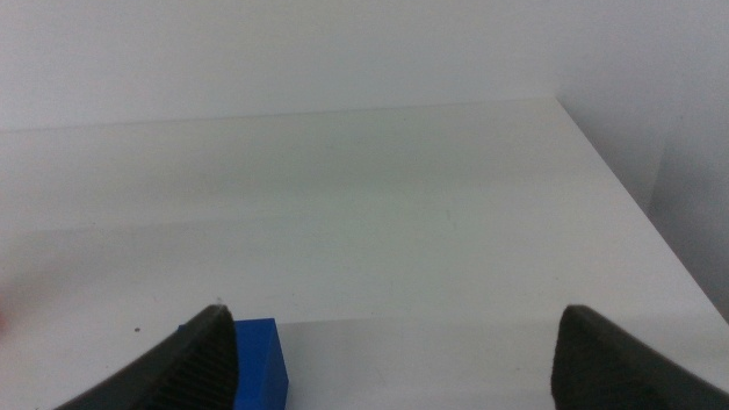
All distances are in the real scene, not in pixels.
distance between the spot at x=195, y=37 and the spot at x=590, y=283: 18.4 inches
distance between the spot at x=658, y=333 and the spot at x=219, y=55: 19.6 inches
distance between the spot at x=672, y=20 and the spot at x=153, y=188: 22.3 inches
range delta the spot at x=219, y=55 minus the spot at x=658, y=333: 10.4 inches
